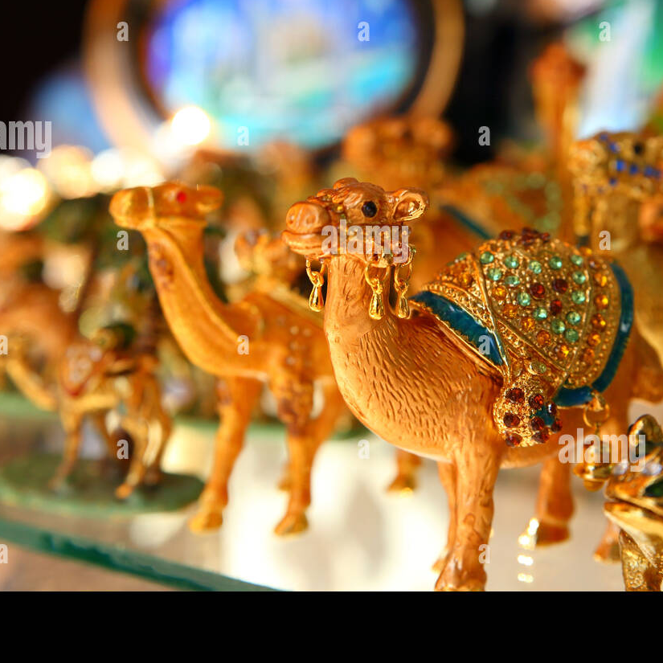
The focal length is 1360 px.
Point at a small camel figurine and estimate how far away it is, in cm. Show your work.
Pixel: (473, 354)
Opposite edges: (298, 203), (611, 432)
Apparent size = √((611 - 298)² + (432 - 203)²) = 388 px
Real size ≈ 6.5 cm
Distance from the camera = focal length × real size / apparent size = 1360 × 6.5 / 388 = 22.8 cm
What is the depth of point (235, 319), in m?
0.26
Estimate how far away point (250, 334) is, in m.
0.26
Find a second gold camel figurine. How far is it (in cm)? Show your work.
Pixel: (236, 345)
Opposite edges: (155, 189), (305, 527)
Apparent size = √((305 - 155)² + (527 - 189)²) = 370 px
Real size ≈ 7.1 cm
Distance from the camera = focal length × real size / apparent size = 1360 × 7.1 / 370 = 26.1 cm
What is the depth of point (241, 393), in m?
0.27
